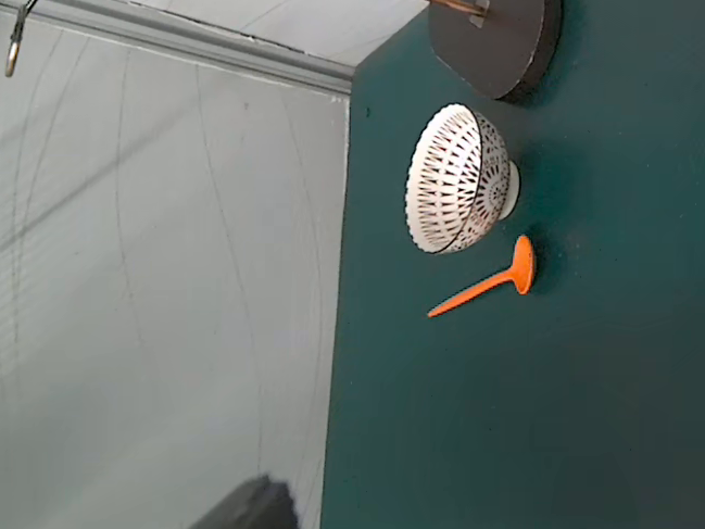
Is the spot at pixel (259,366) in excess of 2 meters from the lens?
No
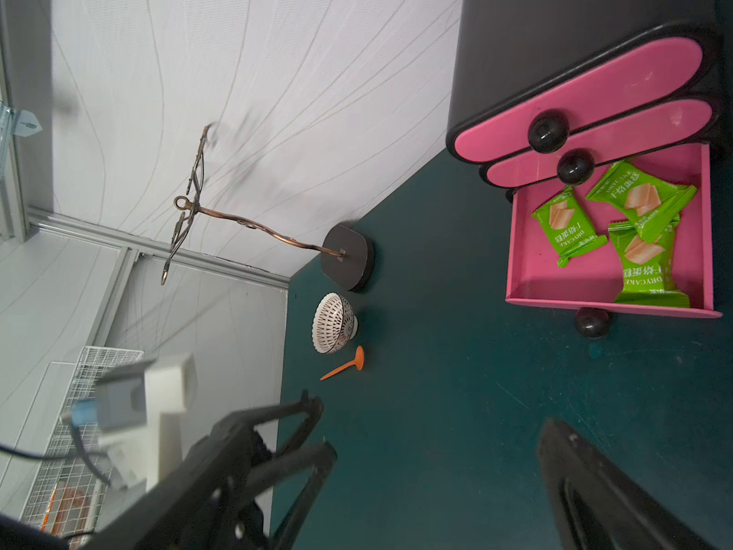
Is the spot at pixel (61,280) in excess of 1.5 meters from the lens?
No
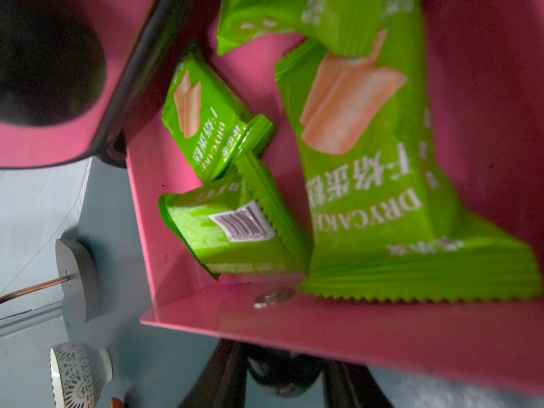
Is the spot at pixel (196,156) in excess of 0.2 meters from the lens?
No
